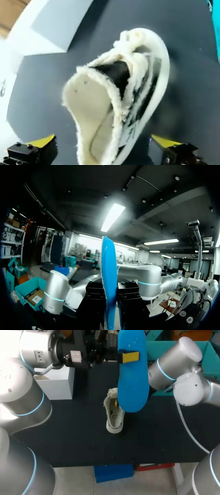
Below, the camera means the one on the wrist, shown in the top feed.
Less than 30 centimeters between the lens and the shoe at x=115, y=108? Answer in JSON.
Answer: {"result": true}
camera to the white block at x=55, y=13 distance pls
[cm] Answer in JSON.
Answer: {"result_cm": 29.0}
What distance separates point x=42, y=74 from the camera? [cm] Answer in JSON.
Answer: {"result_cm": 38.2}
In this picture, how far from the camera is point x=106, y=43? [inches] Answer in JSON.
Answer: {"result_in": 11.5}
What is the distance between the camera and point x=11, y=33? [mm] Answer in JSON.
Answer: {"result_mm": 425}
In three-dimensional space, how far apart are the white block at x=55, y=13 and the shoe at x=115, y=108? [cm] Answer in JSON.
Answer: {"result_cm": 32.5}
